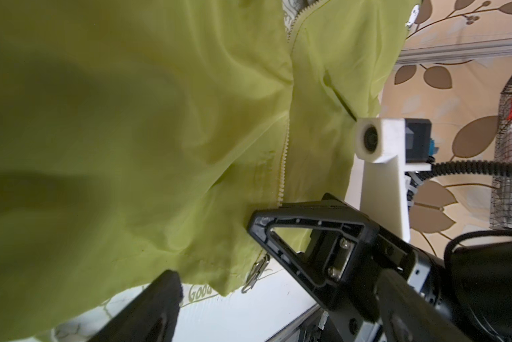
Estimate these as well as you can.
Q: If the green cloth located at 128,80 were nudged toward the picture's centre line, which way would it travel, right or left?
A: right
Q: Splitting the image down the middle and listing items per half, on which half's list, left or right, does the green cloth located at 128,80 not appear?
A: right
